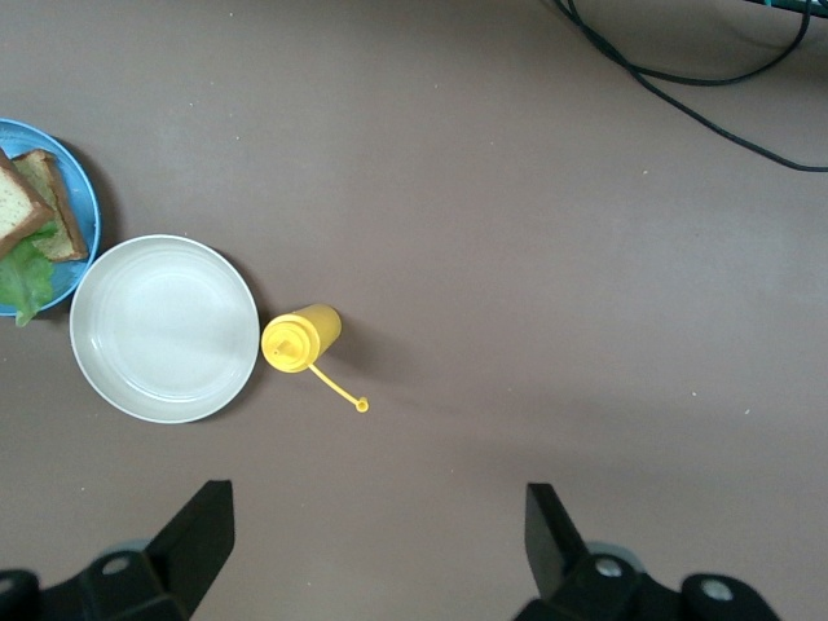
side shift to align with the yellow squeeze bottle at column 298, row 337 = Left 81 millimetres
the yellow squeeze bottle at column 298, row 337 approach depth from fingertips = 236 millimetres
the yellow squeeze bottle at column 298, row 337 offset above or below gripper aim (wrist camera) = Up 13 millimetres
